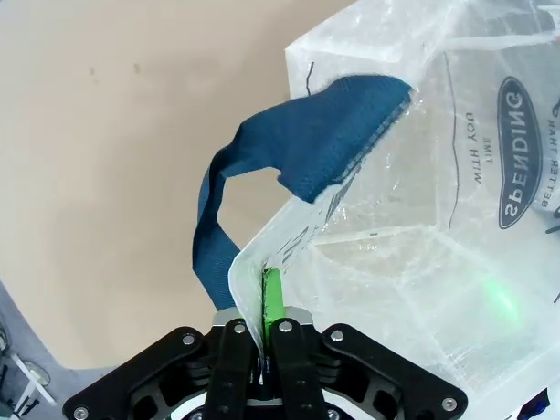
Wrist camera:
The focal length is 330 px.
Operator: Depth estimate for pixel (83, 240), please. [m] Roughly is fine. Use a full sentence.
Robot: Pixel (83, 240) is at a depth of 0.37 meters.
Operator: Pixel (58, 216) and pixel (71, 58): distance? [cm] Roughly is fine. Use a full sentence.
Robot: The real-world distance between pixel (58, 216) and pixel (71, 58) is approximately 20 centimeters.
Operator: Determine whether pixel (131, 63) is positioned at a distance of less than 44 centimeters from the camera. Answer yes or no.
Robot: Yes.
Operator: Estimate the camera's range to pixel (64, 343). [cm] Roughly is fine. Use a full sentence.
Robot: Pixel (64, 343) is at a depth of 42 centimeters.
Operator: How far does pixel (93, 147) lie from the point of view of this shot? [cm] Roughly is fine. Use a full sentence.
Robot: Measured from the camera, pixel (93, 147) is 34 centimeters away.
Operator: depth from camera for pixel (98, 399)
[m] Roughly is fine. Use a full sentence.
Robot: From the viewpoint of this photo, pixel (98, 399) is 0.07 meters away.
